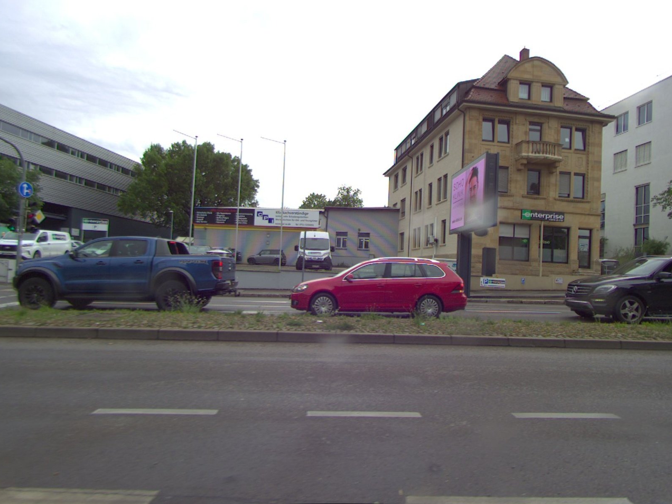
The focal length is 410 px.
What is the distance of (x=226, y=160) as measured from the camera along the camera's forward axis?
206 ft

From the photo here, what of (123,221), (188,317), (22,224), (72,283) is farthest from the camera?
(123,221)

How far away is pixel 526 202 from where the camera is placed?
27911 mm

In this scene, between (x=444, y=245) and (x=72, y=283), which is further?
(x=444, y=245)

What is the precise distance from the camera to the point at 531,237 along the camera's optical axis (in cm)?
2792

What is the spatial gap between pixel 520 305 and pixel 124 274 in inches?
463

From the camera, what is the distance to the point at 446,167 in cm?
3003

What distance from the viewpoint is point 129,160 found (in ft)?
229

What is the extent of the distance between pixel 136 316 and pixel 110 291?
273 centimetres

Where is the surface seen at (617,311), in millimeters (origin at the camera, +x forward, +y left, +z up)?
(10278, -7052, -1433)

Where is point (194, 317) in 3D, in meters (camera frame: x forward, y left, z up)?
(8.03, 2.74, -1.22)

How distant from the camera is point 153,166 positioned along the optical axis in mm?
60111

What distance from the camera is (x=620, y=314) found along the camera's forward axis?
10163 millimetres

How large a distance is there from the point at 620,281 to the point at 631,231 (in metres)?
32.2

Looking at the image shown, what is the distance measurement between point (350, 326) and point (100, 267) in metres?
6.53

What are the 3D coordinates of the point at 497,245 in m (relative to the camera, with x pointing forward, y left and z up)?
(27.52, -10.84, 0.45)

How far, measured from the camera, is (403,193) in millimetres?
40696

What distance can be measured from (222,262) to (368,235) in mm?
33199

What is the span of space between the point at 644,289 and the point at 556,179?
20.5m

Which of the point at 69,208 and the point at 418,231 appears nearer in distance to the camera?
the point at 418,231

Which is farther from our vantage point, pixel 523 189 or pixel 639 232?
pixel 639 232

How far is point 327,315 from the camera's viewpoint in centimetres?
835

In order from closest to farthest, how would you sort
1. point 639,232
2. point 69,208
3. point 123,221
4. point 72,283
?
point 72,283
point 639,232
point 69,208
point 123,221
